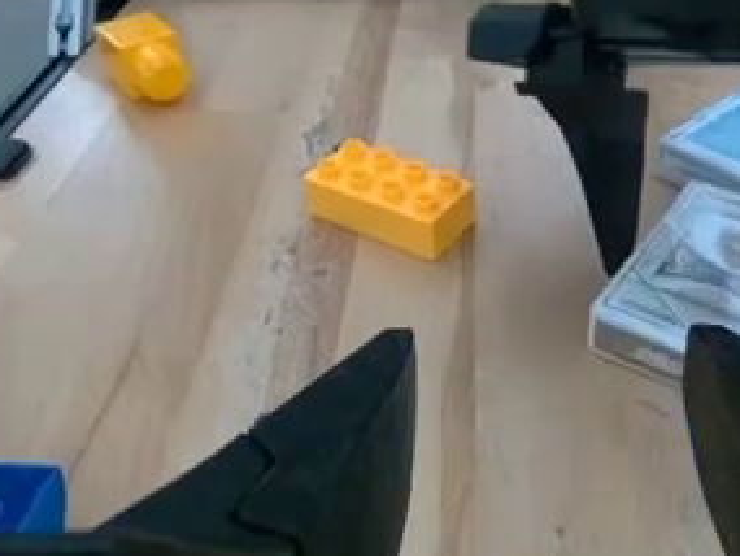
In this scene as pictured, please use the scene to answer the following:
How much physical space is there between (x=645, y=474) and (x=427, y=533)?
0.214 feet

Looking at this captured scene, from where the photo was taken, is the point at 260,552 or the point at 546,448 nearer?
the point at 260,552

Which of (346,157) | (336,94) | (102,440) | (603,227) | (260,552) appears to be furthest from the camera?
(336,94)

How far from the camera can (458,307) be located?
0.304 metres

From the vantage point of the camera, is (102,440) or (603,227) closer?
(102,440)

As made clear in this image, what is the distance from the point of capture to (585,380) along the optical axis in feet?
0.891

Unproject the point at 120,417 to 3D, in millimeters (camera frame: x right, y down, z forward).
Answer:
(-77, 43, 281)

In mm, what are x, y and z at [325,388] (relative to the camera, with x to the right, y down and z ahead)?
(-4, 11, 87)

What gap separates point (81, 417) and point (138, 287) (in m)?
0.064

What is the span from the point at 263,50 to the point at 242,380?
26.2 cm

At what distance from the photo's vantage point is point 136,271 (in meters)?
0.338

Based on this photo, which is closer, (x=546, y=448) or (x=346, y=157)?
(x=546, y=448)

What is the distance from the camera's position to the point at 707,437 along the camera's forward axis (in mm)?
93

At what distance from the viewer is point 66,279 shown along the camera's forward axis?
33.8 centimetres

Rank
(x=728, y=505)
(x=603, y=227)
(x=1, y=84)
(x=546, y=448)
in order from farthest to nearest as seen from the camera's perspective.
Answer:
(x=1, y=84), (x=603, y=227), (x=546, y=448), (x=728, y=505)

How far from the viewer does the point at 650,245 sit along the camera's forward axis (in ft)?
0.955

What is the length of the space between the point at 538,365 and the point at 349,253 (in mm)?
93

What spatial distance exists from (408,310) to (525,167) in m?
0.106

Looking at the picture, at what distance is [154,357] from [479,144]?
17.8cm

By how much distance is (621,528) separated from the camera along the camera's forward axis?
229mm

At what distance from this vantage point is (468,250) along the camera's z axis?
329mm

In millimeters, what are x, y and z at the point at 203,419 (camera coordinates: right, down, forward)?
(-51, 44, 277)

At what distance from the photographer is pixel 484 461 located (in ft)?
0.826
